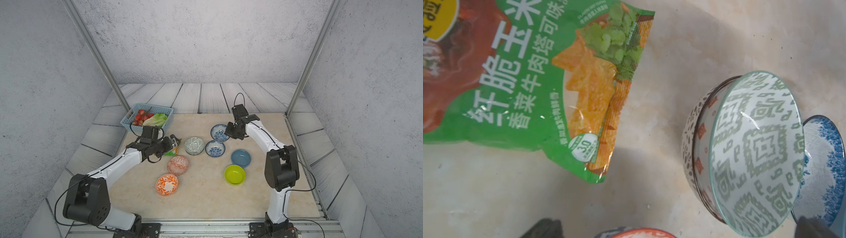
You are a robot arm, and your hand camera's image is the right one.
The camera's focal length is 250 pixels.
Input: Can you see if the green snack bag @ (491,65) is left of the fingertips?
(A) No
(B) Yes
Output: B
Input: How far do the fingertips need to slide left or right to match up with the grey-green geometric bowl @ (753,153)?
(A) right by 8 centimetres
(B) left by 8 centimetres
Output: A
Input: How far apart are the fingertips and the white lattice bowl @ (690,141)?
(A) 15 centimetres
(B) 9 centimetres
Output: B
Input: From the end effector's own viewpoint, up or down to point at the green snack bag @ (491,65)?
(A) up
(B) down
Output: A
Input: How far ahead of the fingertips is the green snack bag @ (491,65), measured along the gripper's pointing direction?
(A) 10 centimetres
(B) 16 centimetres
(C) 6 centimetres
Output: C
